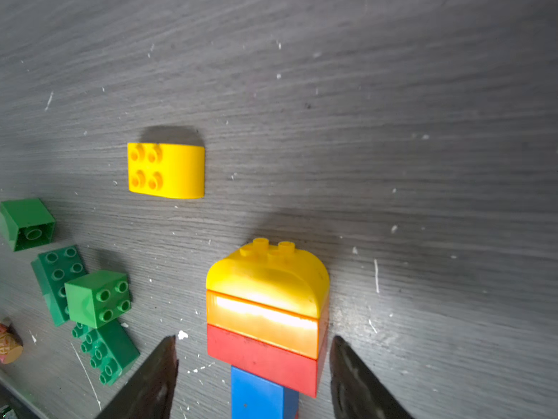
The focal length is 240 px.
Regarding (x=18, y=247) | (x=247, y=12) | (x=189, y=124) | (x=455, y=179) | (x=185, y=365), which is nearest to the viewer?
(x=455, y=179)

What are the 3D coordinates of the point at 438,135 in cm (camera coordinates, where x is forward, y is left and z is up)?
(11.3, -6.9, 3.0)

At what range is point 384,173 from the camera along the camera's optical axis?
122mm

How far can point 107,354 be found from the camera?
20.1cm

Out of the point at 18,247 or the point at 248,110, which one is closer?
the point at 248,110

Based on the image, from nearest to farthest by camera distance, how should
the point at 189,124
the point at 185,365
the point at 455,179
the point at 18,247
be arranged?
the point at 455,179
the point at 189,124
the point at 185,365
the point at 18,247

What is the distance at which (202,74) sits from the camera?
0.490ft

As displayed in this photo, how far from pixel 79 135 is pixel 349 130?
232 millimetres

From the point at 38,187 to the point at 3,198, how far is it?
9.7 cm

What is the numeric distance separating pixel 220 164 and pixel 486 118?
5.18 inches

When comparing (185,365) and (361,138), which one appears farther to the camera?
(185,365)

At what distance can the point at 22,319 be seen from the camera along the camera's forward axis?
309 millimetres

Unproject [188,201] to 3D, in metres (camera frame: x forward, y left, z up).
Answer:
(0.167, 0.066, 0.005)

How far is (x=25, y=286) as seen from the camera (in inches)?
11.38

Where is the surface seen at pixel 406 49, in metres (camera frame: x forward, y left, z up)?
(0.112, -0.055, 0.066)

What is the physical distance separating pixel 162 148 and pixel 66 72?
5.92 inches

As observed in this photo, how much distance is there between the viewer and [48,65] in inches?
8.18

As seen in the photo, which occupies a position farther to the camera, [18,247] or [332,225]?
[18,247]

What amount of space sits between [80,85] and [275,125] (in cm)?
18.7

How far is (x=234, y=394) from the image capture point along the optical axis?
0.126 metres

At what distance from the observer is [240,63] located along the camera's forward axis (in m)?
0.140

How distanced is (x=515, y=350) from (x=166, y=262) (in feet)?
0.672

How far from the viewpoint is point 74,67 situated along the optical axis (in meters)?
0.195
